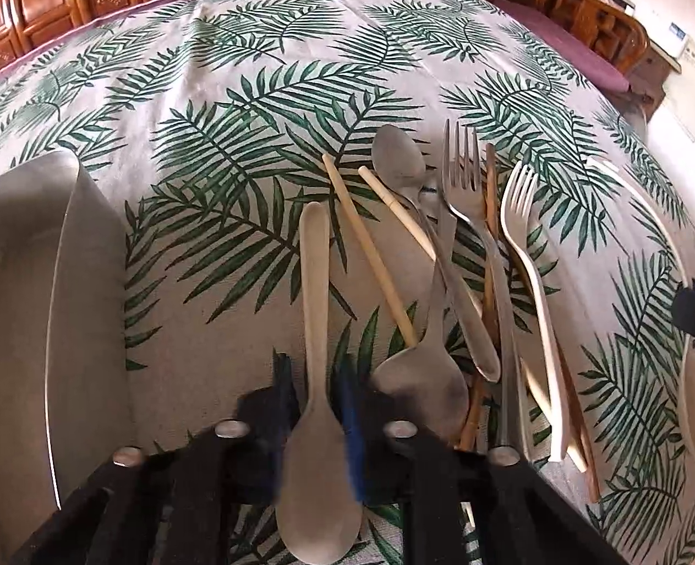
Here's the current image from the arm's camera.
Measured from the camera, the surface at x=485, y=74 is 255 mm away.
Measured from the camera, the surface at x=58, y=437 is 60 mm away.
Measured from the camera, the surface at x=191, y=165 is 170 mm away.
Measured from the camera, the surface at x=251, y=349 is 130 mm away.
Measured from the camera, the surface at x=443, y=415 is 118 mm away.
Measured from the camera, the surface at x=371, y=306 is 144 mm away.
